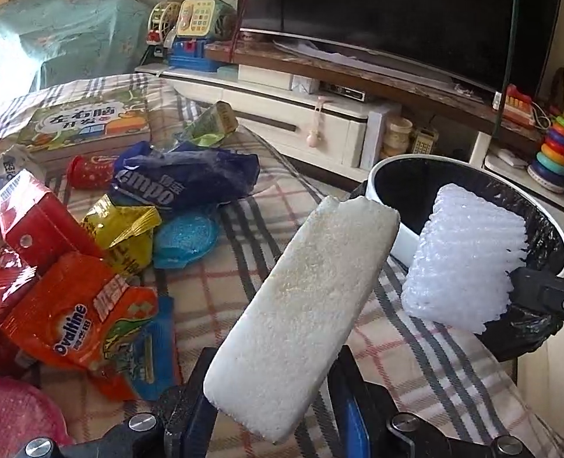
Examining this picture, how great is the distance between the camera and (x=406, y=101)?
3.430 feet

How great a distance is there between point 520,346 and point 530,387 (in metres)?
0.550

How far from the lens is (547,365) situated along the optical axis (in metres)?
0.599

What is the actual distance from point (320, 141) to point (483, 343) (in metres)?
1.099

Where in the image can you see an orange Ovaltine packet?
[80, 319]

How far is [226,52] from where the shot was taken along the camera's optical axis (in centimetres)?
128.2

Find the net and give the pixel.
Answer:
[462,260]

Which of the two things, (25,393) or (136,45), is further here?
(136,45)

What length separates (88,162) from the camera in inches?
11.16

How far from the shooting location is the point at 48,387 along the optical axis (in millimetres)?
139

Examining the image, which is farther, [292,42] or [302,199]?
[292,42]

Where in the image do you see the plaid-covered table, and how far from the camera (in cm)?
(436,366), 17.7 cm

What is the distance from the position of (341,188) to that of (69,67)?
51.50 inches

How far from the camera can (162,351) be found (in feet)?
0.545

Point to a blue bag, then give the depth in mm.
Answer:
(185, 178), 231 mm

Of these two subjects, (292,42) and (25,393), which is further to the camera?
(292,42)

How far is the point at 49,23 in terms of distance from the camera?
133.8 cm

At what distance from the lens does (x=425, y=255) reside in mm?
167

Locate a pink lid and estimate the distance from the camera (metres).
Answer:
(10, 407), 0.115 metres

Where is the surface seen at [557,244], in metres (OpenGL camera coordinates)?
(0.256, -0.007, -0.262)

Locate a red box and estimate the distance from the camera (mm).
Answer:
[45,225], 133 mm

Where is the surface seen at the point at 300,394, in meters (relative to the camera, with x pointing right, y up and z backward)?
(0.005, -0.041, -0.083)

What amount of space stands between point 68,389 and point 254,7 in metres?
1.581
